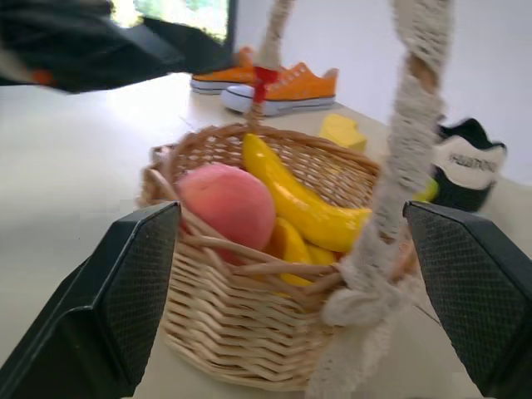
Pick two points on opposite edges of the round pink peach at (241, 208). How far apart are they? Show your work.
True size ≈ 6.1 cm
Edge pixels: (192, 170), (272, 232)
Size in the image = √((272 − 192)² + (232 − 170)²) = 101 px
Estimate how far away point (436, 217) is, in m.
0.08
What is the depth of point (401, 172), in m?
0.12
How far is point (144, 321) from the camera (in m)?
0.07
